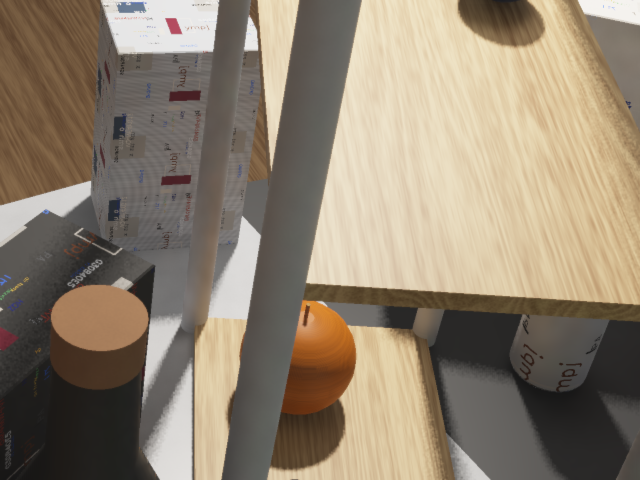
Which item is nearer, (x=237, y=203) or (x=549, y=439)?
(x=549, y=439)

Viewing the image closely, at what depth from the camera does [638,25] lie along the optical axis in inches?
31.07

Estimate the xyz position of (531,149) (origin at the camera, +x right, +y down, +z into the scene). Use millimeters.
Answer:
(83, -35, 495)

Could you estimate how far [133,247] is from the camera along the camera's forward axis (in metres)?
0.87

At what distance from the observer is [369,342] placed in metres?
0.83

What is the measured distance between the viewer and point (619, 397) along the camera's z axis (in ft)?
2.77

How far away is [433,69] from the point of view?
1.742ft

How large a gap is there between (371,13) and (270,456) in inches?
8.22

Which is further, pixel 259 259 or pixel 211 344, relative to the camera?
pixel 211 344

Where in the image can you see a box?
(162, 122)

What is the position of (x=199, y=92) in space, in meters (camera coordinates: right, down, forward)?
(-0.077, -0.094, 0.806)

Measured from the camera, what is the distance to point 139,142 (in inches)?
32.20

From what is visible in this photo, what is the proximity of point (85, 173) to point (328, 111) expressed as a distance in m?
2.15

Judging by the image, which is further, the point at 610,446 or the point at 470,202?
the point at 610,446

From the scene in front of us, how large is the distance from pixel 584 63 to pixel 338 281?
0.652 feet

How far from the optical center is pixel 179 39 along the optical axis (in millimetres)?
793

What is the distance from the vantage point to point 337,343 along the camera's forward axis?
742 millimetres

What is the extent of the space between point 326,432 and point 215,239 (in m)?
0.14
